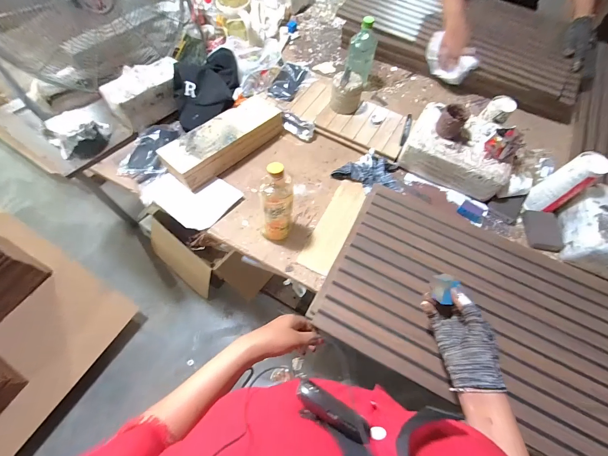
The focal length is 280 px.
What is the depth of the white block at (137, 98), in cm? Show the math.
Edge pixels: (99, 91), (173, 91)
Physical size ≈ 21.1 cm
Size in the image = 173 − 99 = 74 px
Depth = focal length × physical size / size in the image = 280 × 21.1 / 74 = 79.8 cm
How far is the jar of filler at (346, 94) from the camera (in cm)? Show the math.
Edge pixels: (345, 68), (345, 115)
Physical size ≈ 13.8 cm
Size in the image = 115 − 68 = 47 px
Depth = focal length × physical size / size in the image = 280 × 13.8 / 47 = 82.2 cm
